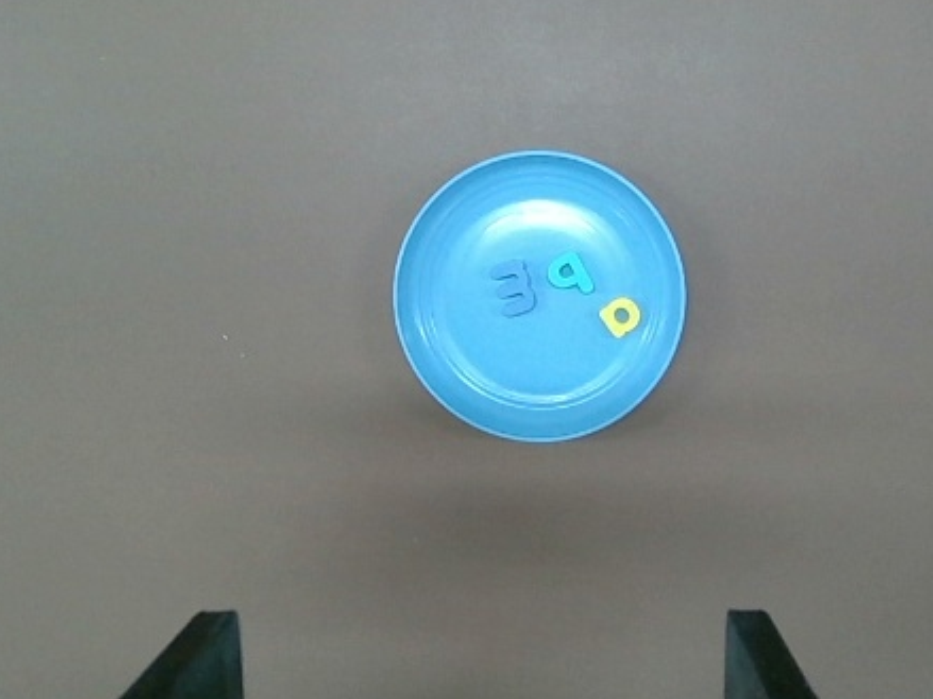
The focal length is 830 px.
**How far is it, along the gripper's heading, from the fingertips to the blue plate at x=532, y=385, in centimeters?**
41.1 centimeters.

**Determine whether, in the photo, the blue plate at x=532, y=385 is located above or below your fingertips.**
Above.

